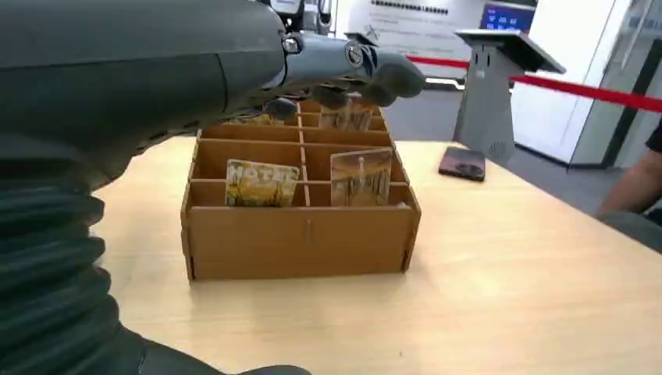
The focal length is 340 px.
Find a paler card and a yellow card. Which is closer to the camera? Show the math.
Paler card: pixel (360, 178), depth ≈ 30.6 cm
Yellow card: pixel (262, 183), depth ≈ 27.5 cm
Compare the depths: 27.5 < 30.6
Answer: yellow card
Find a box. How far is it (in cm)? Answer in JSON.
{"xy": [301, 238], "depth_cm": 30.0}
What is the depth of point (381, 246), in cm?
32.2
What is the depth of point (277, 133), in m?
0.356
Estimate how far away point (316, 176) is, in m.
0.362
